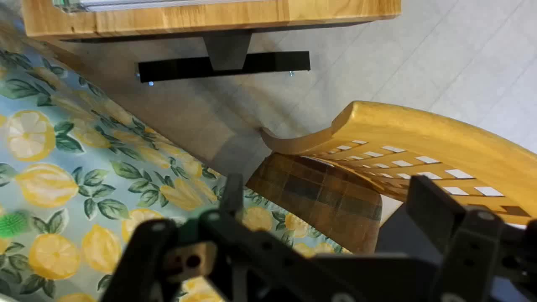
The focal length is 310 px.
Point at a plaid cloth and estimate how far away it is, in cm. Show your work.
Location: (316, 190)
Endpoints: (265, 158), (378, 229)
Size in pixels = sqrt((378 - 265)^2 + (229 - 158)^2) = 133 px
Real size ≈ 40.4 cm
Depth = focal length * real size / size in pixels = 310 * 40.4 / 133 = 94.2 cm
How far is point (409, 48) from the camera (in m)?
1.347
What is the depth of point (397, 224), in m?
1.425
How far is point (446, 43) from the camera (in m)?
1.359
